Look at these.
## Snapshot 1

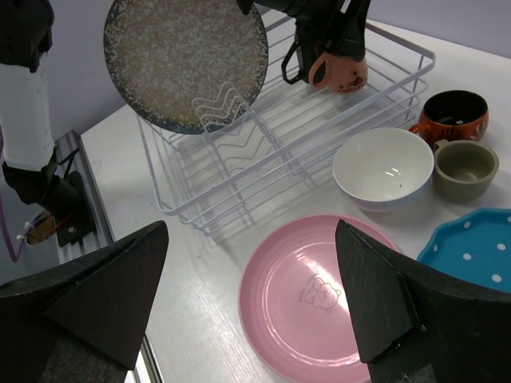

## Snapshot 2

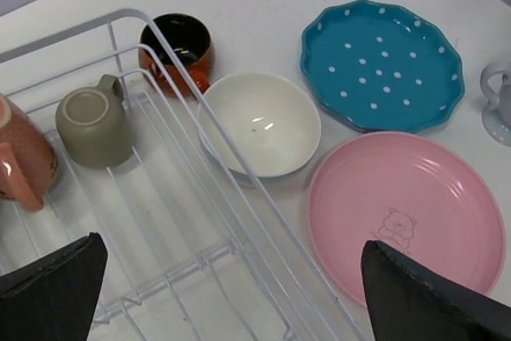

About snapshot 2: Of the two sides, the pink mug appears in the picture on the left.
